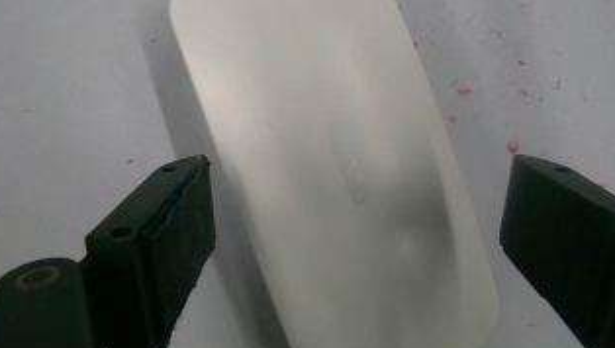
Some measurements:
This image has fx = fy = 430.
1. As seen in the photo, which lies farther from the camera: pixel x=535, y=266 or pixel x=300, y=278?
pixel x=300, y=278
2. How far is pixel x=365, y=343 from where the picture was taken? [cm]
approximately 11.9 centimetres
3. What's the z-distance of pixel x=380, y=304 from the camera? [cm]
approximately 12.0 centimetres
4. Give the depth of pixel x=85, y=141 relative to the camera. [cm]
approximately 13.2 centimetres
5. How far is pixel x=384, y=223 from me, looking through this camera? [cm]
approximately 12.1 centimetres
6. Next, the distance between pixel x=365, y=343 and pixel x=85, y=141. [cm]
approximately 10.3 centimetres
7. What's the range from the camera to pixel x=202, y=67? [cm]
approximately 11.3 centimetres
